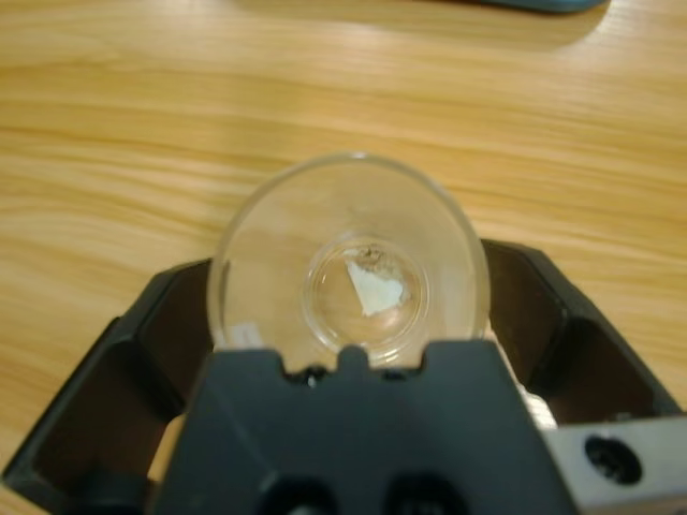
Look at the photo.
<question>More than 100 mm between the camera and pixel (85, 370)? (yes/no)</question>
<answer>no</answer>
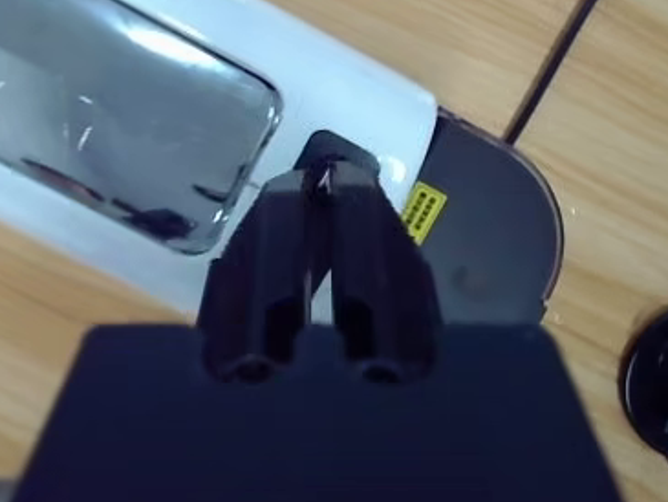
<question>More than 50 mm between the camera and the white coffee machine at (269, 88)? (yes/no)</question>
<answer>yes</answer>
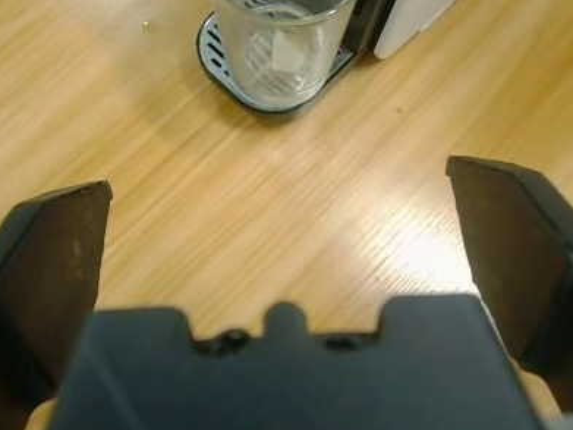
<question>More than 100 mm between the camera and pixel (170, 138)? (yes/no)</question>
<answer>yes</answer>
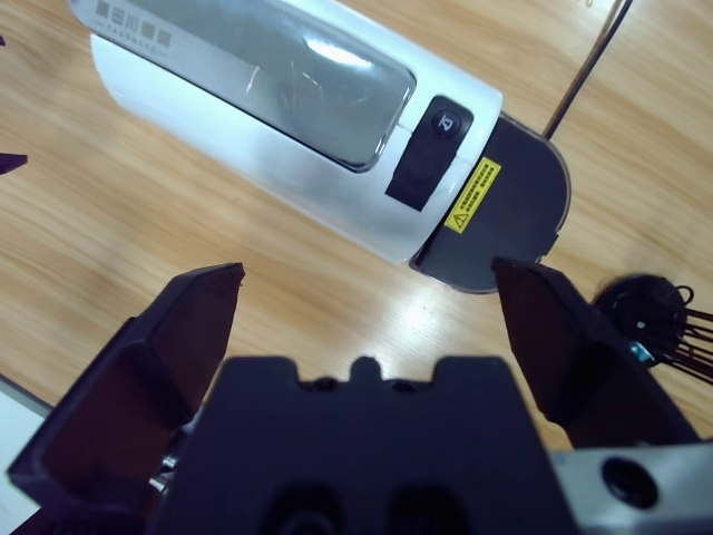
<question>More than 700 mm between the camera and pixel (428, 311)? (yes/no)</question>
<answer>no</answer>
